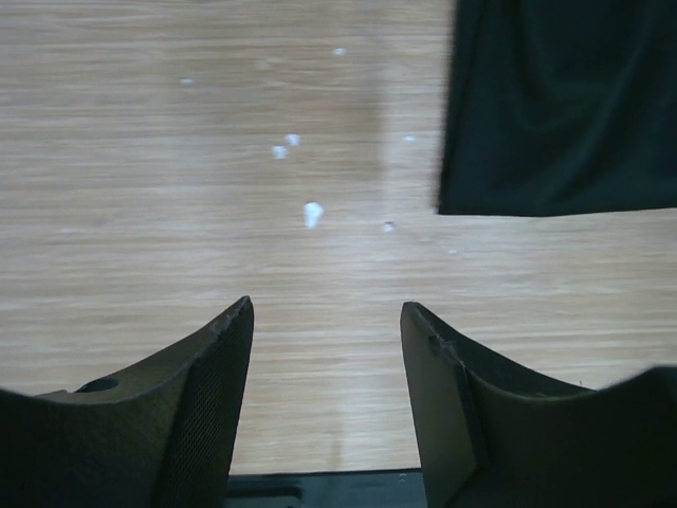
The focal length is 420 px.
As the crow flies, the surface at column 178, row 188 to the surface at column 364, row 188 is 0.108 m.
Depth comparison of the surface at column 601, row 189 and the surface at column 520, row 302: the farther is the surface at column 520, row 302.
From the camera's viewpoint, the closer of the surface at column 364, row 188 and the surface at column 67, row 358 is the surface at column 364, row 188.
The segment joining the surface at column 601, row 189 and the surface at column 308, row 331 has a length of 0.200 m.
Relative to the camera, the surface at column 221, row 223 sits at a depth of 0.250 m.
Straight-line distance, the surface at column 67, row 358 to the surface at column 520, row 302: 0.315 m.
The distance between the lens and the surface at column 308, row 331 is 0.283 m.
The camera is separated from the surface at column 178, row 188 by 0.240 m.
